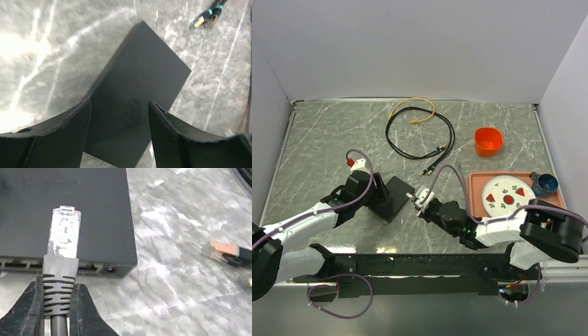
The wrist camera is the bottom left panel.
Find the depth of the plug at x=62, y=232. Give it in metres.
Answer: 0.148 metres.
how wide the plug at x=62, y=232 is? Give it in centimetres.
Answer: 1.3 centimetres.
